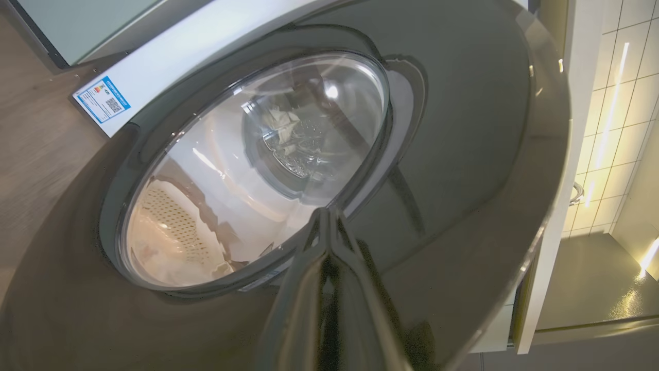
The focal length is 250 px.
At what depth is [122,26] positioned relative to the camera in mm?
395

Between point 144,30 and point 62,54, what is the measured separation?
193mm

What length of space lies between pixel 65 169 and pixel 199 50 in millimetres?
374

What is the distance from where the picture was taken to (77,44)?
417 millimetres

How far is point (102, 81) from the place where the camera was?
1.499 ft

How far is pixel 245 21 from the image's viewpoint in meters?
0.380

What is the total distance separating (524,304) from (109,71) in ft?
3.802

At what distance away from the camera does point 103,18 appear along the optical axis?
38.8 cm

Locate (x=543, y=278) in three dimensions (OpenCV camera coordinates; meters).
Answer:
(0.538, 0.250, 0.614)

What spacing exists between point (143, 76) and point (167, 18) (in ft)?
0.389

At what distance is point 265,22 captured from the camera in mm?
378

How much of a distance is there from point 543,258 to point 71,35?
1.036 metres

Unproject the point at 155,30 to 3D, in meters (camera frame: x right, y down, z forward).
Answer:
(-0.285, -0.244, 0.400)

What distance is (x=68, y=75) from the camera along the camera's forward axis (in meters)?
0.462

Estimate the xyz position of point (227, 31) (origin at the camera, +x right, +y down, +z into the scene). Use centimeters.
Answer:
(-16.0, -23.2, 39.0)

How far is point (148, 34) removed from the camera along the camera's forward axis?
0.403 metres

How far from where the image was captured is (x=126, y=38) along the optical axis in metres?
0.407
